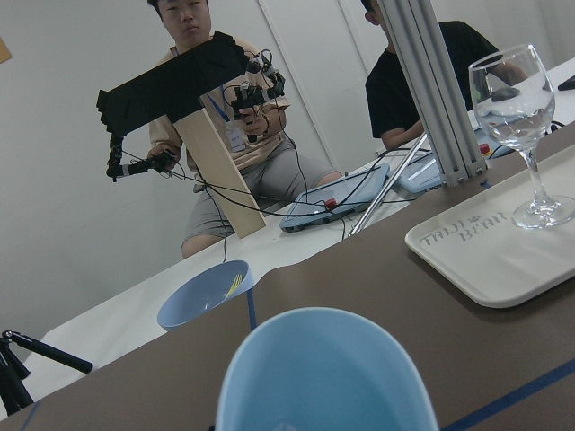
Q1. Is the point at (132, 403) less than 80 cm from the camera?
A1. Yes

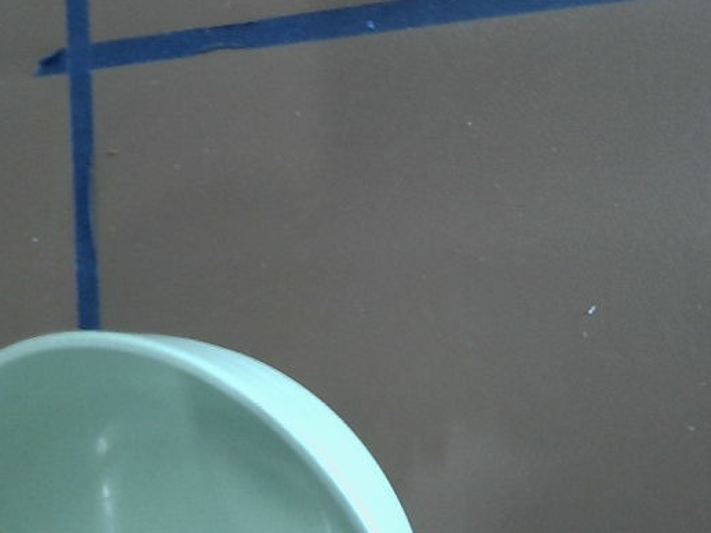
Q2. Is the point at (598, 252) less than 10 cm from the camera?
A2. No

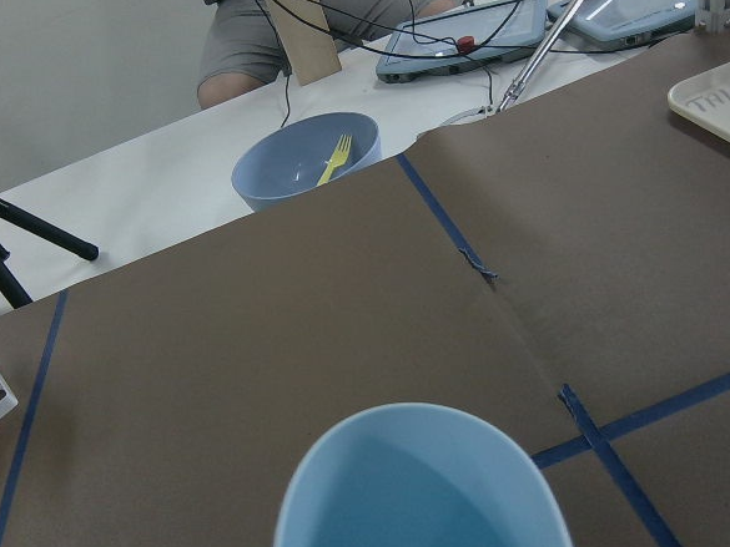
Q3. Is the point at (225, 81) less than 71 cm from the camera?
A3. No

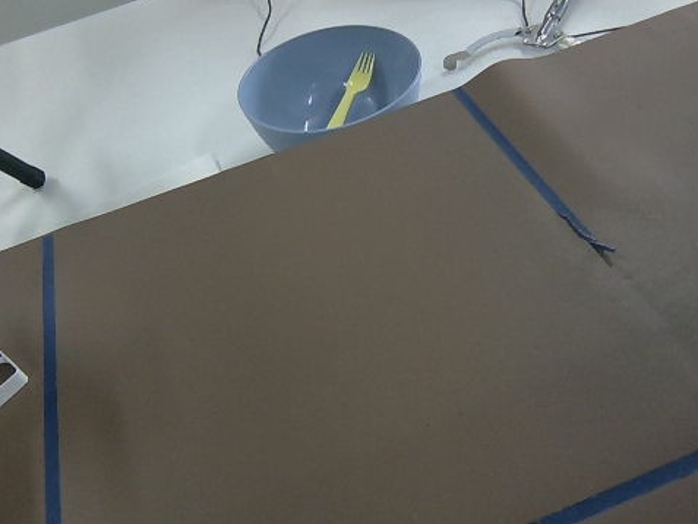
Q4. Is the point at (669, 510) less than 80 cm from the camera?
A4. Yes

